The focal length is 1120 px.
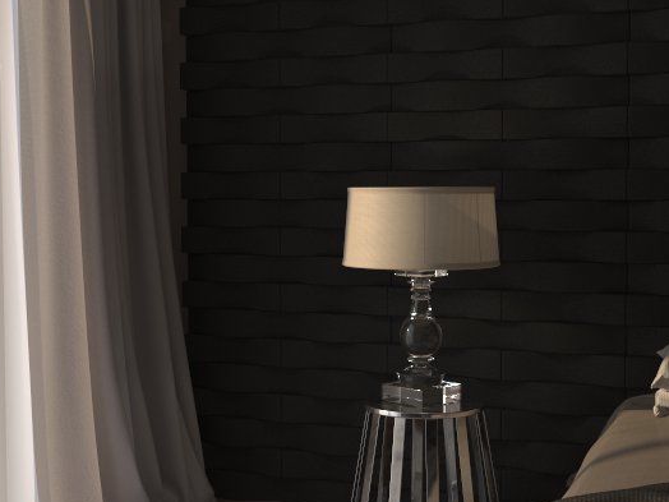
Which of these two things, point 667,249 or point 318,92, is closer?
point 667,249

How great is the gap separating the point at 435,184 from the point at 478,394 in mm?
720

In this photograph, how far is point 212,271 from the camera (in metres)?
4.10

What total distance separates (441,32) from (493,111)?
1.05 feet

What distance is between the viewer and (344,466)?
3.98 metres

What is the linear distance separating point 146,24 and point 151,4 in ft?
0.26

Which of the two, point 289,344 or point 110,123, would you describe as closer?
point 110,123

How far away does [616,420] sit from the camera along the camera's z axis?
3.26 meters

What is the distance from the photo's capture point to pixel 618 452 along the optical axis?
109 inches

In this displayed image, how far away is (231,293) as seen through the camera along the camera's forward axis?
4109 mm

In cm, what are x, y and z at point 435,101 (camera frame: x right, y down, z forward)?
(34, -50, 375)

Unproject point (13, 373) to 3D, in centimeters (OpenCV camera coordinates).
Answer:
(-92, 35, 323)

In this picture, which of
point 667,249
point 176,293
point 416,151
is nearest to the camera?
point 667,249

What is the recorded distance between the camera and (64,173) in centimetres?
339

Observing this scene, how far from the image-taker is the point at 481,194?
3.16m

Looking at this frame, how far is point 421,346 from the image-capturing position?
3.27 m

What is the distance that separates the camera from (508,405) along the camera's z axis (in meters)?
3.76

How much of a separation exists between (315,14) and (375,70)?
0.31 meters

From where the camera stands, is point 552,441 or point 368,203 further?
point 552,441

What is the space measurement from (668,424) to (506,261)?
0.92m

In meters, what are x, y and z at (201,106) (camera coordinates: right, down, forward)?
(-0.49, -0.53, 4.11)

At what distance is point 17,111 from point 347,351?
1373mm

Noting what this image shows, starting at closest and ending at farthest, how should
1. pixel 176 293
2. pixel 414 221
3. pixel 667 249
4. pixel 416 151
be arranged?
pixel 414 221, pixel 667 249, pixel 416 151, pixel 176 293
